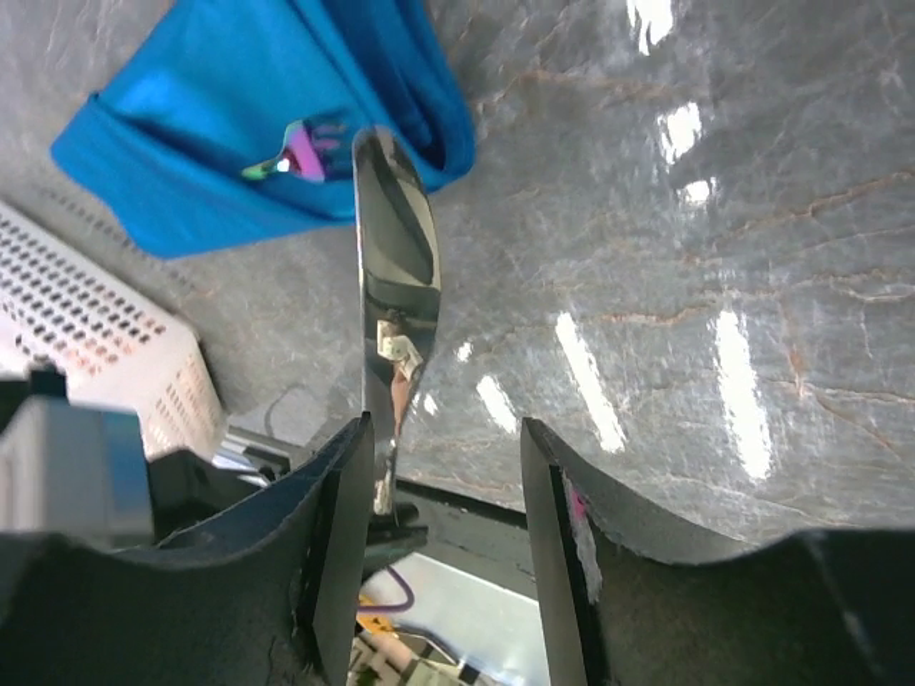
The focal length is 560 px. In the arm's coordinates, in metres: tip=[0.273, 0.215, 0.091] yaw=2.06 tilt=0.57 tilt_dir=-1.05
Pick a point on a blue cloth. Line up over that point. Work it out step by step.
Blue cloth: at (202, 106)
Where the gripper would land: (570, 256)
Gap right in the image ~ -0.151 m
Gap up in the image ~ 0.020 m
Image right, in the arm's axes = (cos(yaw), sin(yaw)) = (cos(2.06), sin(2.06)) = (-0.470, 0.883)
Image up, in the arm's axes = (-sin(yaw), cos(yaw)) = (-0.883, -0.470)
Move = gap right * image right + gap up * image up = -0.151 * (-0.470, 0.883) + 0.020 * (-0.883, -0.470) = (0.053, -0.143) m
New position = tip + move = (0.273, 0.215) + (0.053, -0.143) = (0.326, 0.072) m
Length of the move = sqrt(0.053**2 + (-0.143)**2) = 0.153 m
Lined up before the move (within 0.02 m)? 0.153 >= 0.02, so no
